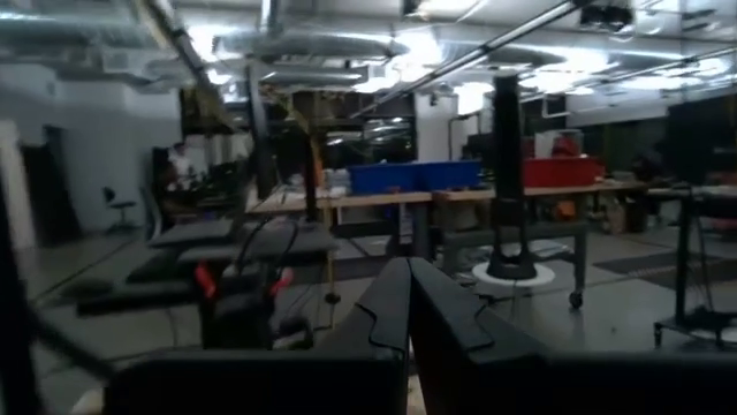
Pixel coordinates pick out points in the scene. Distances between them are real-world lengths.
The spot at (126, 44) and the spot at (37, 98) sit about 4.8 ft from each other.
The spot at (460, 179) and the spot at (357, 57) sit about 12.0 ft from each other.
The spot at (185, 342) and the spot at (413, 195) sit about 6.4 ft from each other.
